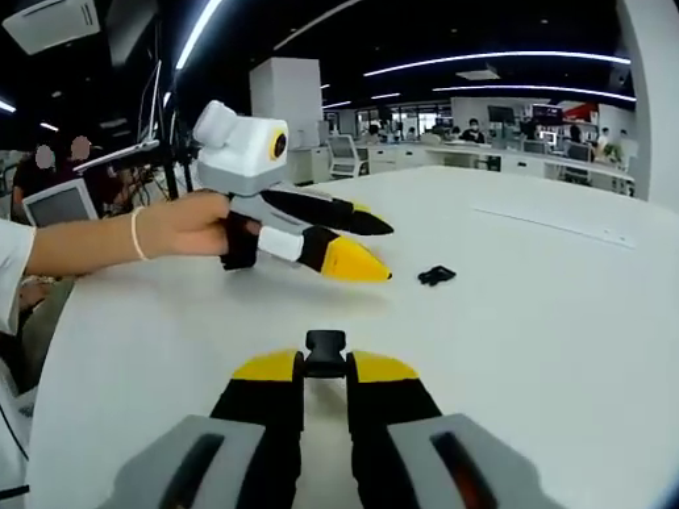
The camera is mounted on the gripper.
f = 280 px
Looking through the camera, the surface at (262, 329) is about 7.4 inches away.
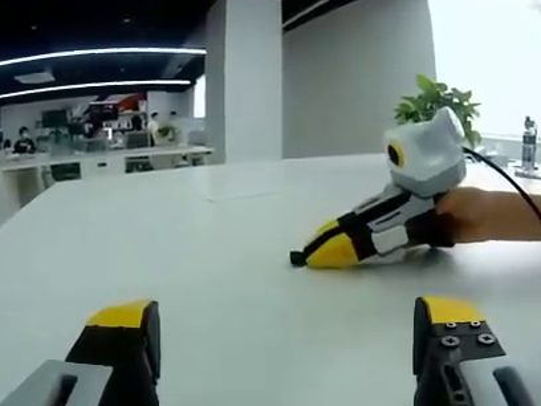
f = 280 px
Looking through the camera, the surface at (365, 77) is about 108.5 inches away.
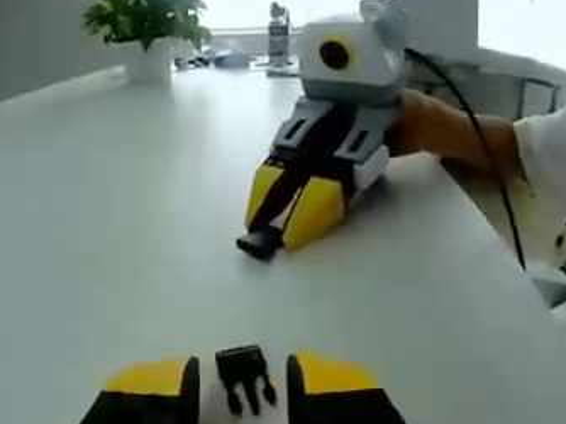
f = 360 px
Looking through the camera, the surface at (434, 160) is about 15.1 inches away.
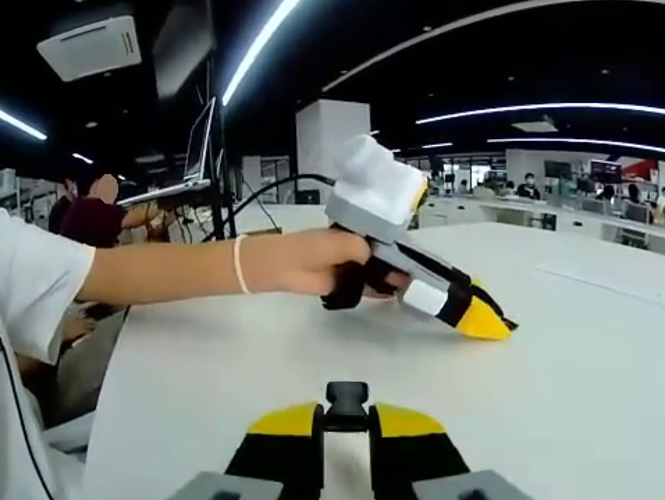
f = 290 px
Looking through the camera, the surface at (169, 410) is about 6.2 inches away.
